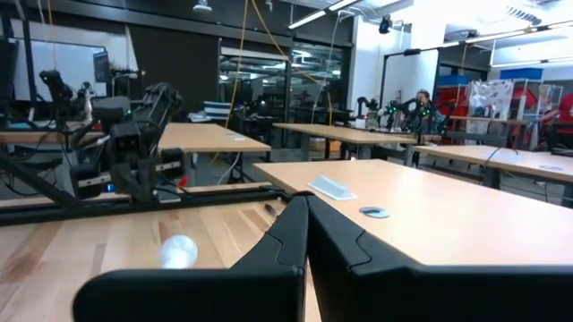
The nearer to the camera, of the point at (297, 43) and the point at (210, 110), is the point at (210, 110).
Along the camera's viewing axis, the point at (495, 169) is 1.7 meters out.
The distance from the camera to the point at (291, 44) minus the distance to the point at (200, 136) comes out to 2.8 meters.
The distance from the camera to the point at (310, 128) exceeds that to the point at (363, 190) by 2.5 meters.
